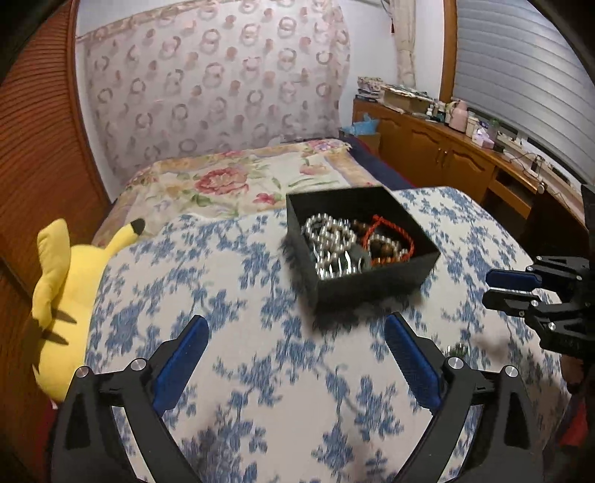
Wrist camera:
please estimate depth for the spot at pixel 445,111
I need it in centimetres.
Its depth is about 126.0 centimetres.
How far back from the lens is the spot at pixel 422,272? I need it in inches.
8.0 inches or so.
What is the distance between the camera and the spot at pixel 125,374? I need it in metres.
Close to 0.056 metres.
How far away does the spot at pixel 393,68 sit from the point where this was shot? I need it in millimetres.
I'd say 1521 millimetres.
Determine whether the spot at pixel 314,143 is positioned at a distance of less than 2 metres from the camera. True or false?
True
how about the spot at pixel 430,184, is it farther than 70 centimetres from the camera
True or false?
True
